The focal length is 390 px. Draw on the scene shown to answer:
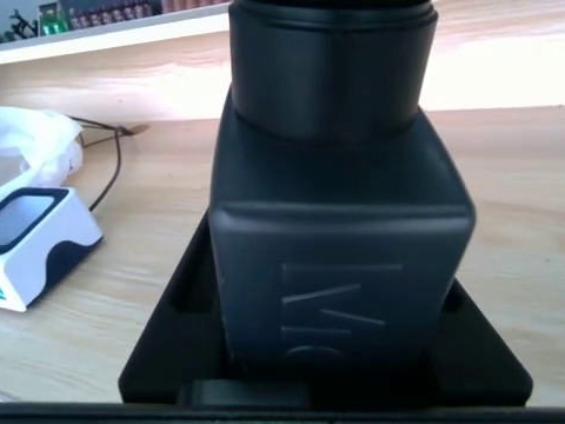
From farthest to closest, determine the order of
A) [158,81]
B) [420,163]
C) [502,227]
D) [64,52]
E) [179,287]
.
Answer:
[158,81] > [64,52] > [502,227] > [179,287] > [420,163]

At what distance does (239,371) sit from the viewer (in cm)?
7.4

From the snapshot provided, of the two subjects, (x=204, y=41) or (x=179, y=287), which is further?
(x=204, y=41)

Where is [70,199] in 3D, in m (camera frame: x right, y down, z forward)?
(-0.224, -0.013, 0.404)

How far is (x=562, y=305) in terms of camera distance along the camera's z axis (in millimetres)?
265

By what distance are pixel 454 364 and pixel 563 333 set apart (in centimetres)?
23.6

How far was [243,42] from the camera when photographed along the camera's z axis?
61 millimetres

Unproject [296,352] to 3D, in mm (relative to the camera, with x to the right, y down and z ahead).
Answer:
(2, 25, 70)

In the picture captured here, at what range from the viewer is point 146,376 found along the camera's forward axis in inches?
2.61

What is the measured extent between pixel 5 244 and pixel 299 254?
1.331 feet

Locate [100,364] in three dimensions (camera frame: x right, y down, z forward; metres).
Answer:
(-0.138, 0.116, 0.291)

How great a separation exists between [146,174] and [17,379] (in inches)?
12.95

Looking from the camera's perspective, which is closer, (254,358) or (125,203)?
(254,358)

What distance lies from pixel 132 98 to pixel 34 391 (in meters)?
0.59

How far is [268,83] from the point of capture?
0.06m

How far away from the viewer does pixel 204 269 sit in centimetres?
9.1

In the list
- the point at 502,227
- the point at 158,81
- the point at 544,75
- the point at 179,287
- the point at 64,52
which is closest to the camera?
the point at 179,287

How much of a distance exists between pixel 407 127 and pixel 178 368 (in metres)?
0.06

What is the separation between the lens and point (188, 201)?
47.6 cm

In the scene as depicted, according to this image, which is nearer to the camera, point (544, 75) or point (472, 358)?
point (472, 358)

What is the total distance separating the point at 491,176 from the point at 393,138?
0.39 metres

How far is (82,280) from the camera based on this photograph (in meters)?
0.39

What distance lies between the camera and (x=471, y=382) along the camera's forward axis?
0.07 meters
